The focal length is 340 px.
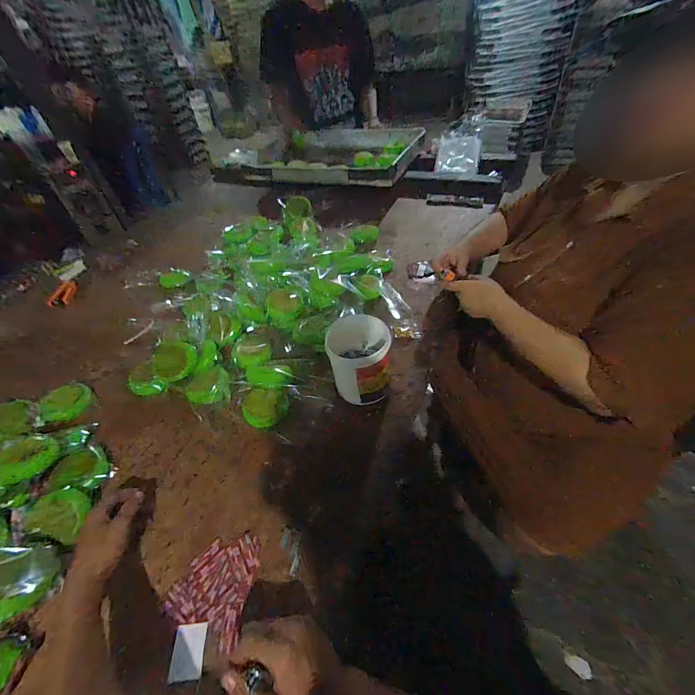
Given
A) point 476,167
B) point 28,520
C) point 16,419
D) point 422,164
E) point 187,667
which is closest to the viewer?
point 187,667

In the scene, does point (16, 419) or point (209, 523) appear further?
point (16, 419)

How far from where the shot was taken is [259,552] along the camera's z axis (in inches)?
18.95

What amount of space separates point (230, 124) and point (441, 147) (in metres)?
0.96

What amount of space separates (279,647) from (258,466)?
0.805ft

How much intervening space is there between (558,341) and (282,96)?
1.43 meters

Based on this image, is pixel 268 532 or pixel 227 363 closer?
pixel 268 532

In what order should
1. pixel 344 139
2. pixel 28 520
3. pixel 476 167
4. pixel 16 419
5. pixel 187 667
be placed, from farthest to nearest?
1. pixel 344 139
2. pixel 476 167
3. pixel 16 419
4. pixel 28 520
5. pixel 187 667

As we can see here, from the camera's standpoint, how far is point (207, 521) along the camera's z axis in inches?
20.24

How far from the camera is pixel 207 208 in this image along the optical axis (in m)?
1.29

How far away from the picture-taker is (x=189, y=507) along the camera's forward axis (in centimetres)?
52.5

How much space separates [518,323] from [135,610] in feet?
2.39

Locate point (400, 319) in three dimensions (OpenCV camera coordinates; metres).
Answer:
(0.115, -0.060, 0.744)

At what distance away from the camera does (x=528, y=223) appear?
0.78 meters

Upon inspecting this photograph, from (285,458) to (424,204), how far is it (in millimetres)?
884

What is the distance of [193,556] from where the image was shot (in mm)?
483

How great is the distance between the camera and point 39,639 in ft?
1.41

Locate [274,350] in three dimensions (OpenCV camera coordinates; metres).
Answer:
(-0.148, 0.005, 0.704)

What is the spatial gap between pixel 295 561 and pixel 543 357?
0.53 meters

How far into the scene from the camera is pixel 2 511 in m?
0.49

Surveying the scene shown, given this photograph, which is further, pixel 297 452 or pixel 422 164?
pixel 422 164

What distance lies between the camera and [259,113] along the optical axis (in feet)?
4.66

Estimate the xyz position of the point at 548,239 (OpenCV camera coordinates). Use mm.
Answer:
(420, -225, 719)
